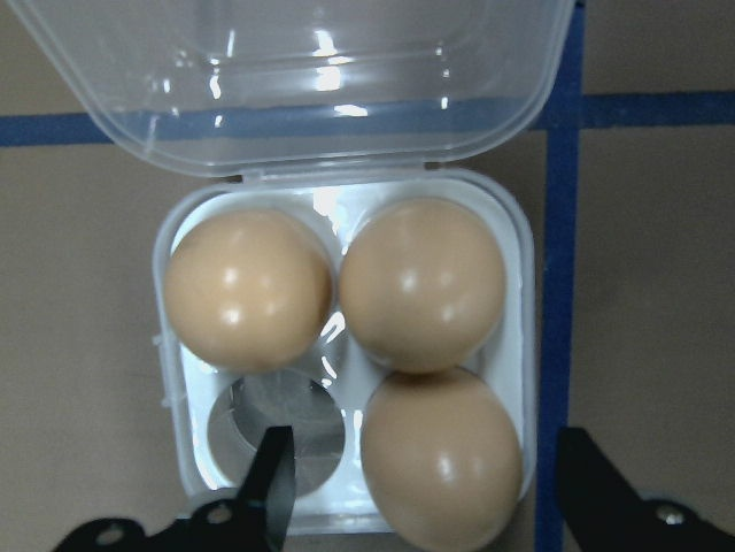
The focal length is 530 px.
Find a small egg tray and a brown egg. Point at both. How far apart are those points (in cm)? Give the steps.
Small egg tray: pixel (335, 201), depth ≈ 14.0 cm
Brown egg: pixel (442, 468), depth ≈ 12.6 cm
Gap in the image plane ≈ 7.0 cm
Depth gap = 14.0 - 12.6 = 1.4 cm
Distance = √(gap in the image plane² + depth gap²) = √(7.0² + 1.4²) = 7.1 cm
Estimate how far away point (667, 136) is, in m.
0.164
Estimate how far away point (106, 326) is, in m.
0.184
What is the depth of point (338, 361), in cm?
14.9
